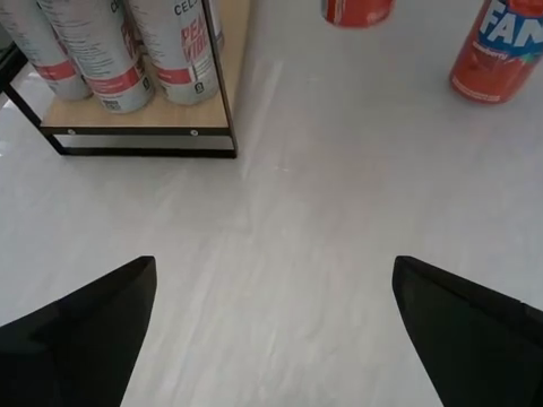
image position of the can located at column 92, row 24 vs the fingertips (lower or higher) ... Higher.
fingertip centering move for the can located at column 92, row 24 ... 11.9 centimetres left; 9.1 centimetres up.
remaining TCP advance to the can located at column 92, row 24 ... 20.6 centimetres.
